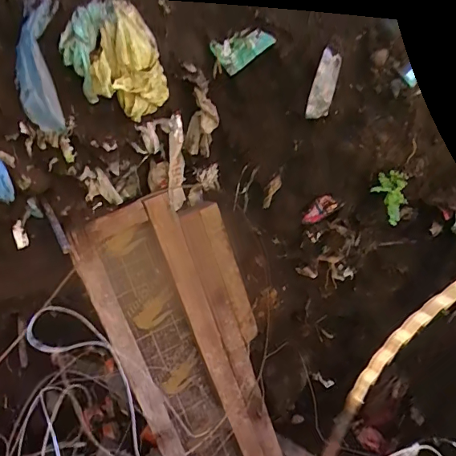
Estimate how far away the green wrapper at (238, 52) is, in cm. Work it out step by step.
Edges: (219, 69), (267, 32)
True span ≈ 10.2 cm
Span in the image = √((267 - 219)² + (69 - 32)²) = 61 px
Focal length ≈ 460 px
Distance = focal length × true span / span in the image = 460 × 10.2 / 61 = 76.9 cm
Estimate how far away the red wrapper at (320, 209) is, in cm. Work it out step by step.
Edges: (301, 222), (334, 198)
True span ≈ 7.9 cm
Span in the image = √((334 - 301)² + (222 - 198)²) = 41 px
Distance = focal length × true span / span in the image = 460 × 7.9 / 41 = 88.6 cm
